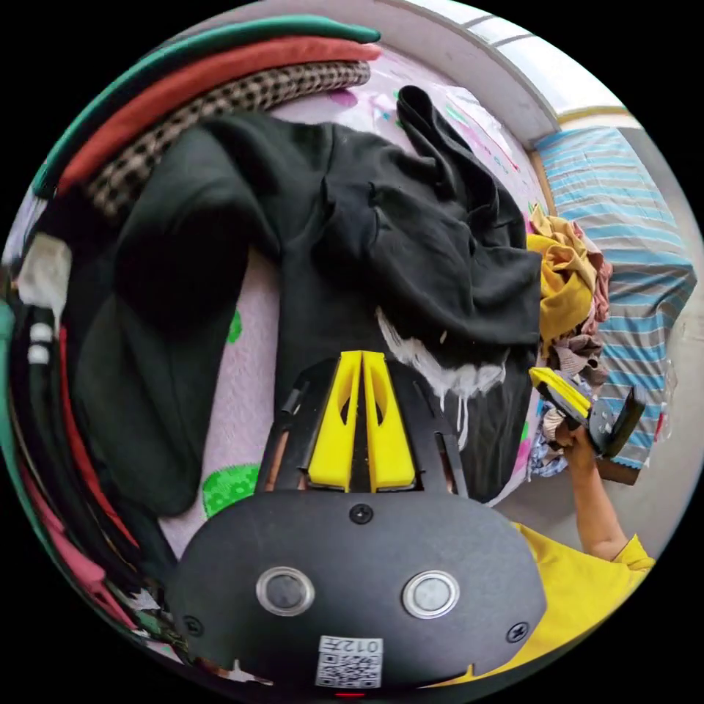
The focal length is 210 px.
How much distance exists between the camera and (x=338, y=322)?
206mm

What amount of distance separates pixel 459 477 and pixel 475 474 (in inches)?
15.62

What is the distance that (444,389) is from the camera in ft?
0.943

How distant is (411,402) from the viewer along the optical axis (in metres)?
0.089

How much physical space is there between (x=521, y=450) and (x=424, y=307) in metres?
0.625

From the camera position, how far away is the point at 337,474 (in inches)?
2.48

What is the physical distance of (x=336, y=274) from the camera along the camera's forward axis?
7.76 inches

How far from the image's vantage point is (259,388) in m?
0.198

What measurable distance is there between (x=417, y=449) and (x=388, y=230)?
0.737ft

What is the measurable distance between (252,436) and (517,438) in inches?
23.32

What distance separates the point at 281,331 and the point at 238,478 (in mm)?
176

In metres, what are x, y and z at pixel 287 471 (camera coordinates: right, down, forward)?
(-0.023, 0.038, 0.062)

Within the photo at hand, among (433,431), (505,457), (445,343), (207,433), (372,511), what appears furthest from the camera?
(505,457)

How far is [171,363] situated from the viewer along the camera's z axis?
14.7cm

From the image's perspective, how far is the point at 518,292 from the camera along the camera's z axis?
33.2 centimetres

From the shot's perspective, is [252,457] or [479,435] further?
[479,435]

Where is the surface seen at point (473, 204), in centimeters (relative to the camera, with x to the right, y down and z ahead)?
(21.9, -28.7, 28.4)

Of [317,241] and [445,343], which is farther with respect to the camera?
[445,343]

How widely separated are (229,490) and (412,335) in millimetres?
294

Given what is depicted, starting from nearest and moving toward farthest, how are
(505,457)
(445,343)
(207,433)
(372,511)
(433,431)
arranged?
(372,511) → (433,431) → (207,433) → (445,343) → (505,457)

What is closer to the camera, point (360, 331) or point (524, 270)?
point (360, 331)

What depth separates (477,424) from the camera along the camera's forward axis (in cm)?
33.1

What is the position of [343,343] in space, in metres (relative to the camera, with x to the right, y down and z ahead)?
(-0.013, -0.016, 0.211)
